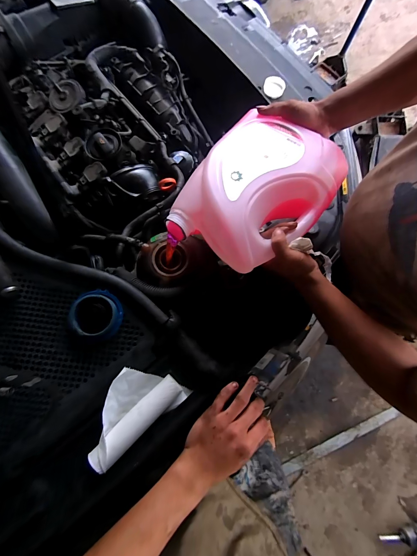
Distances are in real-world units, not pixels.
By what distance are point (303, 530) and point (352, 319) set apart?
4.144 ft

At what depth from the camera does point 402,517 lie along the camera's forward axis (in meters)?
1.160

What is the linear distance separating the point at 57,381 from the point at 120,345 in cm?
9.8

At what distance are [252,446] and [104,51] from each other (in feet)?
3.094

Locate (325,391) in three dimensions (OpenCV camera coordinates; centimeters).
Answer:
(56.6, 54.8, 120.8)

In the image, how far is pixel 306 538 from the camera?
1.086 m

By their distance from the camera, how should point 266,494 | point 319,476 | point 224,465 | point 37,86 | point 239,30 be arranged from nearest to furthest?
point 224,465, point 266,494, point 37,86, point 239,30, point 319,476

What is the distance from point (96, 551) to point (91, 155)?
0.667 m

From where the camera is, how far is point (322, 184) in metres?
0.415

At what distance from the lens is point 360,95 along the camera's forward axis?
1.341ft

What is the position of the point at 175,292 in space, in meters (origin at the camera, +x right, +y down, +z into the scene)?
(-0.058, 0.025, 0.441)

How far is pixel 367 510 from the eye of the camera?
1.113 meters

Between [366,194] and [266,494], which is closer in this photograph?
[366,194]

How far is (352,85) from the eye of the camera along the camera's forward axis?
415 mm

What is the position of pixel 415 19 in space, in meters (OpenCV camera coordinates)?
(1.348, -1.689, 1.632)

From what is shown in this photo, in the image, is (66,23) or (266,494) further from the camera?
(66,23)

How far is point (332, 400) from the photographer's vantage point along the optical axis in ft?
3.927

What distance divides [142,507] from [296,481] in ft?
3.723

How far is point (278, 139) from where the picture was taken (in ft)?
1.413

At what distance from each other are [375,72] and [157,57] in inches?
20.45

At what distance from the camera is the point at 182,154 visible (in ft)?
2.061

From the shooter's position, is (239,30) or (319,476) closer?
(239,30)

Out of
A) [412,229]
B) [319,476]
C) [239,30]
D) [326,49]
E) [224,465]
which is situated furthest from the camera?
[326,49]
